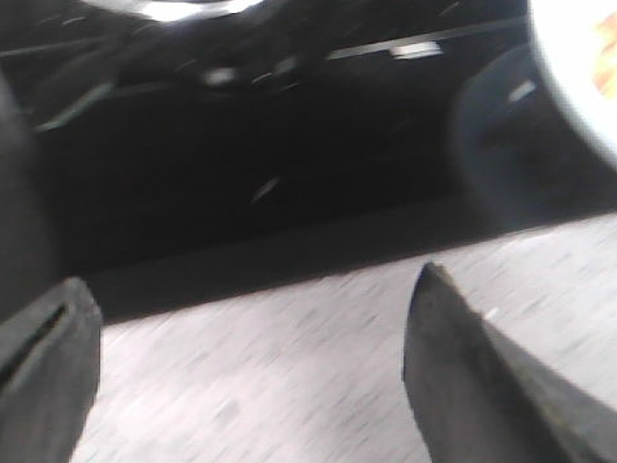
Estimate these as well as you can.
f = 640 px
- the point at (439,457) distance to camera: 4 inches.
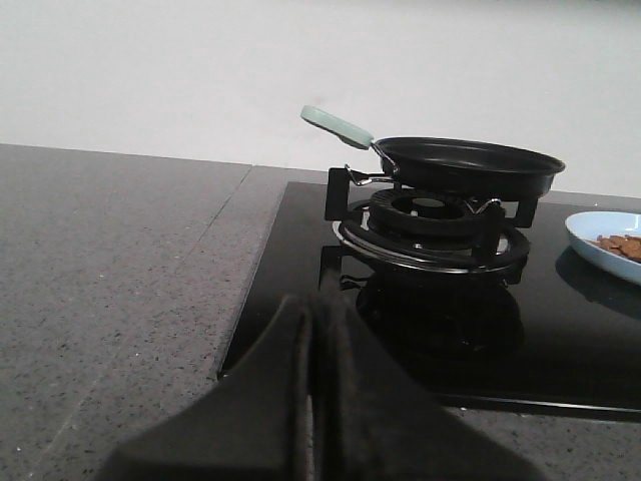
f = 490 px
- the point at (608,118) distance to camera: 28 inches.
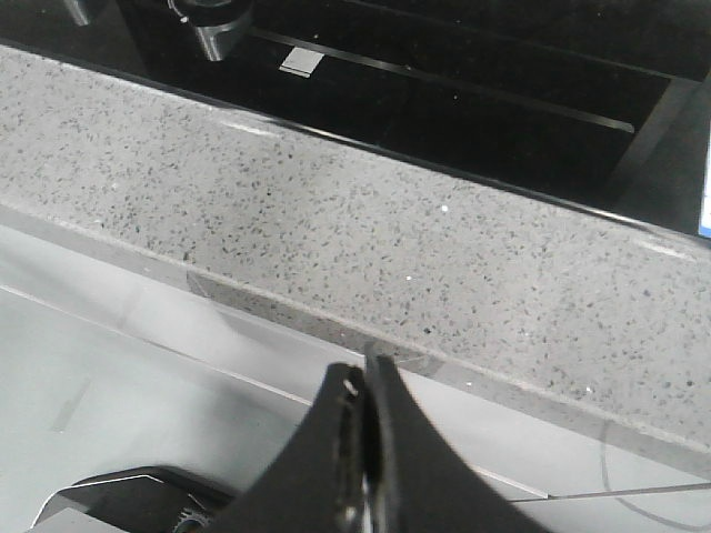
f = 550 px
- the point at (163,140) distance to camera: 11 inches.
